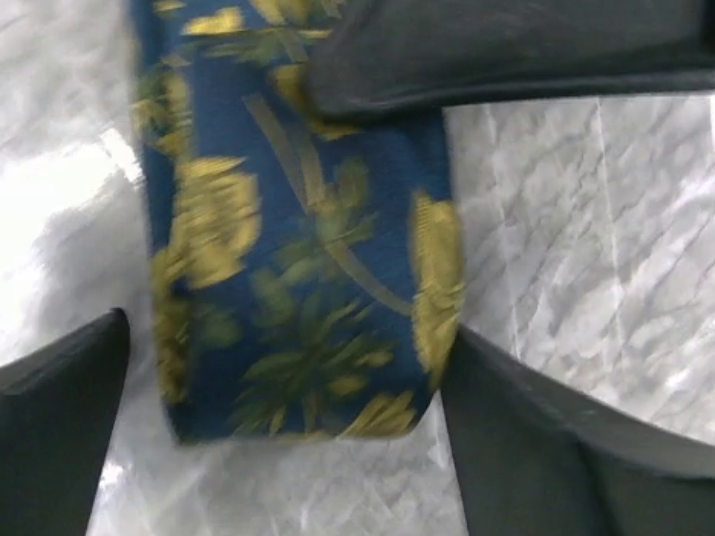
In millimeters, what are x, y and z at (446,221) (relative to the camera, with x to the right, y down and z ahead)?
(17, -9, 118)

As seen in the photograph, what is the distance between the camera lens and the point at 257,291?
0.105m

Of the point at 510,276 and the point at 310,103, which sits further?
the point at 510,276

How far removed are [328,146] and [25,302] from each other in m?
0.088

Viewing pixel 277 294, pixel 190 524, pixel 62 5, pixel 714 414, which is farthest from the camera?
pixel 714 414

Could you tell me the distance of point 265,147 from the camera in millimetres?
111

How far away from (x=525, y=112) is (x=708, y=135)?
62 millimetres

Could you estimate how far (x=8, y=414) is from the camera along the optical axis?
0.287 feet

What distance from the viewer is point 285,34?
0.127 metres

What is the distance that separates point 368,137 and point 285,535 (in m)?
0.119

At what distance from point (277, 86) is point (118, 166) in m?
0.053

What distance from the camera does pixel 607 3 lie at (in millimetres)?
108

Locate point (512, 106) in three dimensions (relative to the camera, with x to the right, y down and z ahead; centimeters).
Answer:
(4.3, -4.5, 17.2)

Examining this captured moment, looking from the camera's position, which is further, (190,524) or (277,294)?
(190,524)

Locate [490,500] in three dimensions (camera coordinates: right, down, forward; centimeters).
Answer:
(2.4, 4.2, 11.1)

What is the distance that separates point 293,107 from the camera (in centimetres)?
11.8

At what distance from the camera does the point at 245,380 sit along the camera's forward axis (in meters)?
0.108

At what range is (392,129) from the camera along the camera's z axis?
0.401ft

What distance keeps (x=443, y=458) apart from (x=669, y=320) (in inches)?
3.33

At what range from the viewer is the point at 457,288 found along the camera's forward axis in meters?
0.118

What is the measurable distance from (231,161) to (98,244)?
5.9 centimetres

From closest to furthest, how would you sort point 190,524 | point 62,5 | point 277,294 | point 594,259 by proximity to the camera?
point 277,294, point 62,5, point 190,524, point 594,259
